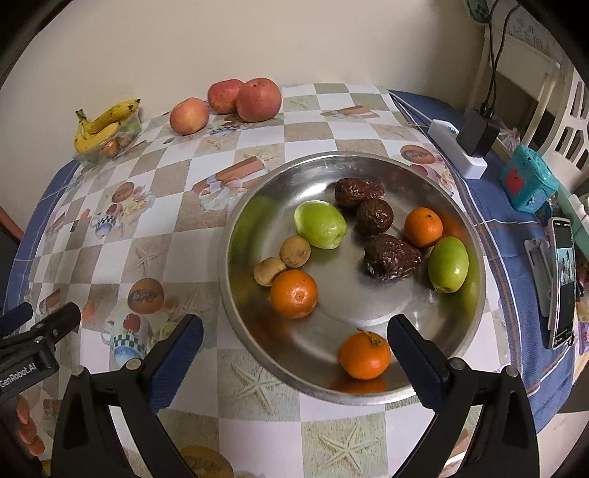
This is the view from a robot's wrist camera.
Report the depth value at the steel plate @ (475,257).
a: 28.1 centimeters
b: 15.7 centimeters
Answer: b
Report the depth value at the spot at pixel (289,356).
a: 32.5 centimeters
b: 15.0 centimeters
c: 22.1 centimeters
Answer: b
Report the depth value at the spot at pixel (127,201).
a: 13.2 centimeters
b: 26.7 centimeters
Answer: b
Report the depth value at the spot at pixel (458,182).
a: 22.8 centimeters
b: 6.3 centimeters
c: 12.0 centimeters
Answer: a
Report the depth value at the spot at pixel (342,61).
a: 15.8 centimeters
b: 34.1 centimeters
Answer: b
Report the depth value at the spot at pixel (396,430).
a: 6.0 centimeters
b: 25.5 centimeters
c: 12.4 centimeters
d: 52.4 centimeters
Answer: c
How far do you reckon the spot at pixel (396,430) is from the steel plate @ (475,257)?
a: 16.4 centimeters
b: 9.2 centimeters
Answer: a
How far from the camera would you say the spot at pixel (306,342) is?
a: 4.4 centimeters
b: 8.6 centimeters
c: 16.8 centimeters
Answer: c
